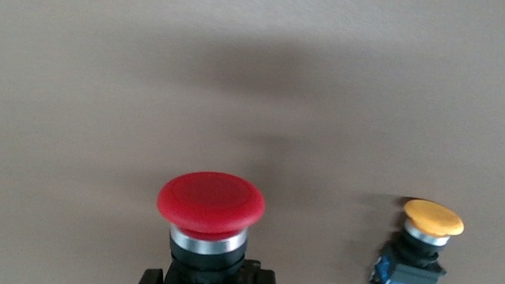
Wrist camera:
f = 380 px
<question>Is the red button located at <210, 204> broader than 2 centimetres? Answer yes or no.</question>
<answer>Yes</answer>
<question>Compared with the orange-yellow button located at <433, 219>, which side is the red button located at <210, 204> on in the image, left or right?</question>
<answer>left</answer>
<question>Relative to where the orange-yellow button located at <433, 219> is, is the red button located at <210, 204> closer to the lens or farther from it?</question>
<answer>closer</answer>
